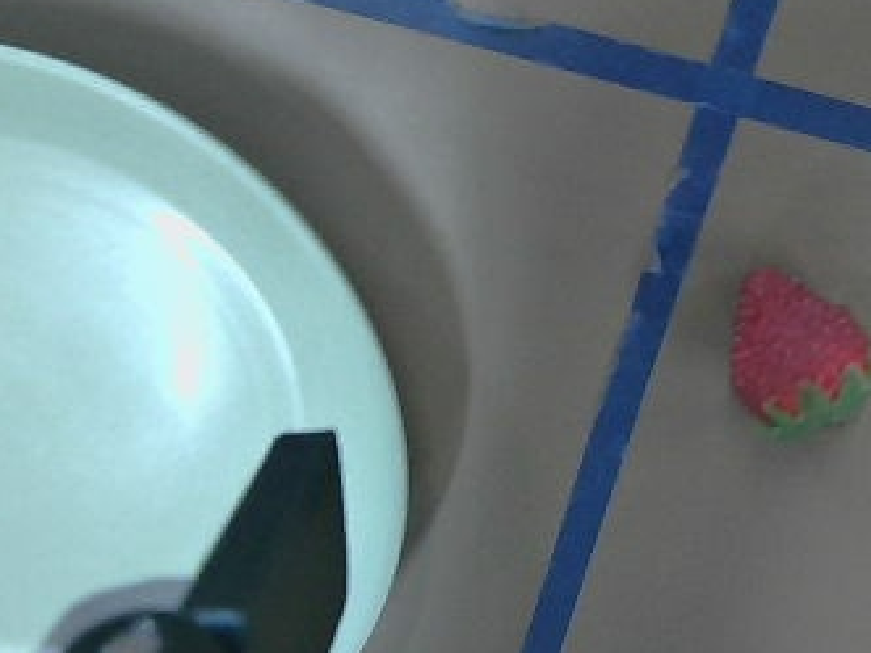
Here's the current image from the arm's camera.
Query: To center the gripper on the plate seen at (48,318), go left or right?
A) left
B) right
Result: A) left
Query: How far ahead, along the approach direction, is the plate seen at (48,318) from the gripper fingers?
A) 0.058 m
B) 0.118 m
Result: B) 0.118 m
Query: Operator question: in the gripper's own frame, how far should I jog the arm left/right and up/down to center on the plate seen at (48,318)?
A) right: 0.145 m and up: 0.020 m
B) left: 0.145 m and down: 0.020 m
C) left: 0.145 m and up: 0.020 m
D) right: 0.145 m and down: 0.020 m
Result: B) left: 0.145 m and down: 0.020 m
